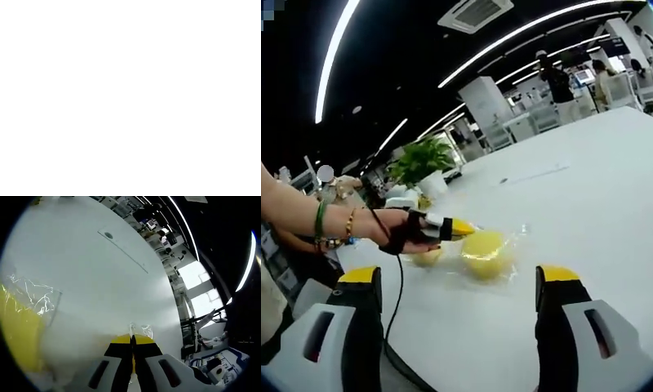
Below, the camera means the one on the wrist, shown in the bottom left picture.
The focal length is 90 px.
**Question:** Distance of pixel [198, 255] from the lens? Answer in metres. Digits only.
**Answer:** 3.840

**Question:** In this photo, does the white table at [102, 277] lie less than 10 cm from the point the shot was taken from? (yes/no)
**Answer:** No.

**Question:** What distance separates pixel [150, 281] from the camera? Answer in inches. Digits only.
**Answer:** 15.4

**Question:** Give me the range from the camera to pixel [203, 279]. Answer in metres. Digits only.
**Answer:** 3.724

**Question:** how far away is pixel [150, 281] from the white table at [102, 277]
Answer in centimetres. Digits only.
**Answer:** 26.2

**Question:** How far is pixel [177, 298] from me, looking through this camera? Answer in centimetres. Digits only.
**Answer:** 436.0

